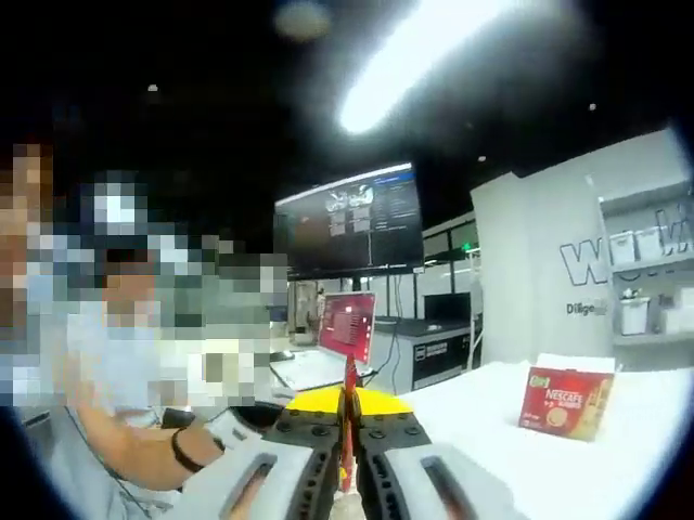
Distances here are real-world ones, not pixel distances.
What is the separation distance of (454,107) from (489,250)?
172.6 centimetres

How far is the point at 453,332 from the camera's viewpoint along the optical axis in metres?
2.41

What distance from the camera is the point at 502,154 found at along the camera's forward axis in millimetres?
1835

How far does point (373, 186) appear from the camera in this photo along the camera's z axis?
0.71m

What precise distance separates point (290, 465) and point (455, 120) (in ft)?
7.76

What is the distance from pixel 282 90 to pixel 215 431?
2.06 meters

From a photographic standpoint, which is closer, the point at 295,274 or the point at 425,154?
the point at 295,274

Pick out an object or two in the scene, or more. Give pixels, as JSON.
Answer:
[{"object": "white table", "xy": [640, 460]}, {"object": "pouch", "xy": [350, 379]}]

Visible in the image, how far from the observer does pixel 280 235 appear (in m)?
0.91

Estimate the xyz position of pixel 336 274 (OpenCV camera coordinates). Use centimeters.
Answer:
(-4.3, -1.6, 77.7)

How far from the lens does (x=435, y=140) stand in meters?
1.88

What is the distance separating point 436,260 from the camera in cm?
410.7

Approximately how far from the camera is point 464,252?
3512 millimetres

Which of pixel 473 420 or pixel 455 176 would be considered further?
pixel 455 176

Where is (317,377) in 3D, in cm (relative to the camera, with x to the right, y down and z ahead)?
(-9.3, 28.3, 61.4)

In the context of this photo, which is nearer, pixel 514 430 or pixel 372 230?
pixel 514 430

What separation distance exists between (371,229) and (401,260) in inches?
5.64

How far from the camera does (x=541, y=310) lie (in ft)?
6.09
